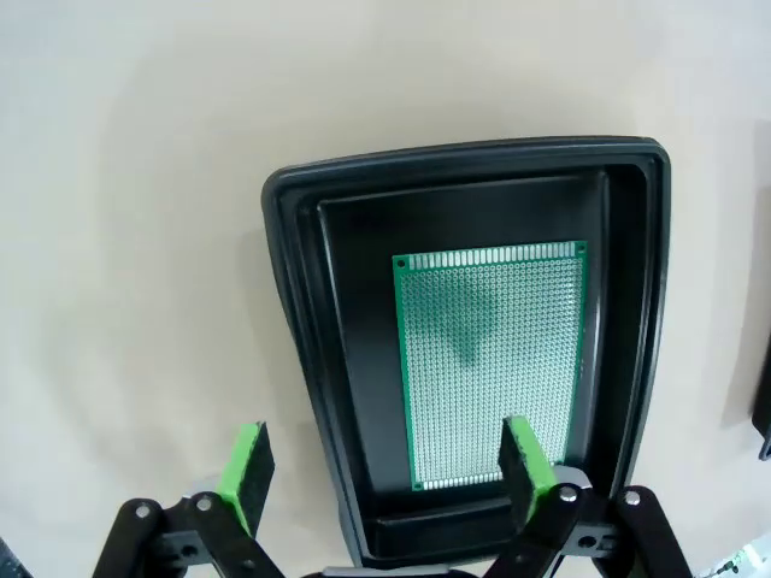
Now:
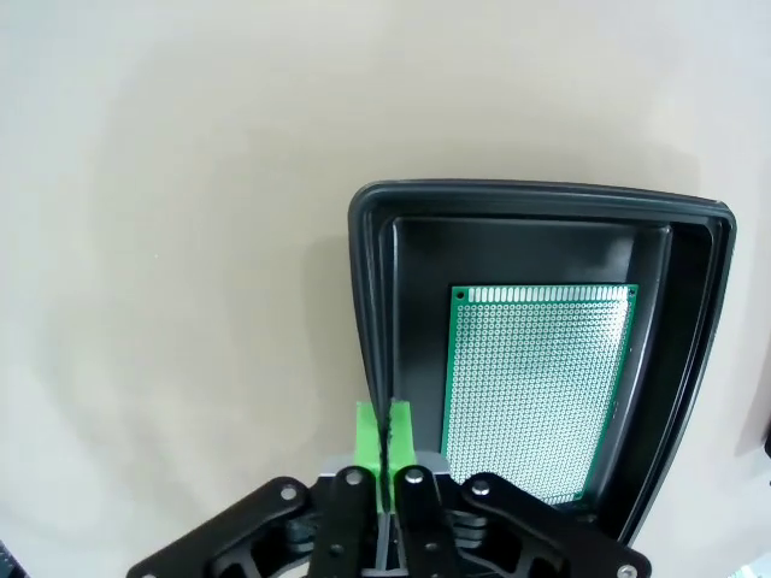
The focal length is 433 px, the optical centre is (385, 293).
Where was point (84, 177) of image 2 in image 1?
[58, 173]
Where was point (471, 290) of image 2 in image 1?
[411, 258]
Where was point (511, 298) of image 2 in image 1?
[452, 262]
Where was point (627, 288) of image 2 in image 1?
[574, 244]
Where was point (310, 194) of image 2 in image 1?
[255, 174]
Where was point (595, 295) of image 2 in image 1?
[541, 253]
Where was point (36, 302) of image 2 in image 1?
[19, 293]
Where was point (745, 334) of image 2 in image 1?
[716, 298]
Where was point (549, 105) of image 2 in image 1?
[481, 74]
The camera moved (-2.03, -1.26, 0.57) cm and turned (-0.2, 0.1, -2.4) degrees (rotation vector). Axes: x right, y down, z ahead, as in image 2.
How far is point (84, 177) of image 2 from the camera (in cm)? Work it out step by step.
Same point in image 1: (58, 173)
Lens distortion: too large to triangulate
Estimated depth: about 13.7 cm
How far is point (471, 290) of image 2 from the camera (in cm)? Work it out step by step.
Same point in image 1: (411, 258)
Lens distortion: small
With the camera's turn undone = (411, 258) rotated by (0.2, -0.1, 2.4) degrees = (412, 258)
Parallax in x = 412 - 471 = -59 px
Pixels from centre = 412 - 385 = 27 px
Depth = (focal length * move right - pixels from centre * move ahead) / parallax = (433 * (-2.03) - 27 * 0.57) / (-59) = (-878.99 - 15.39) / (-59) = -894.38 / (-59) = 15.2 cm
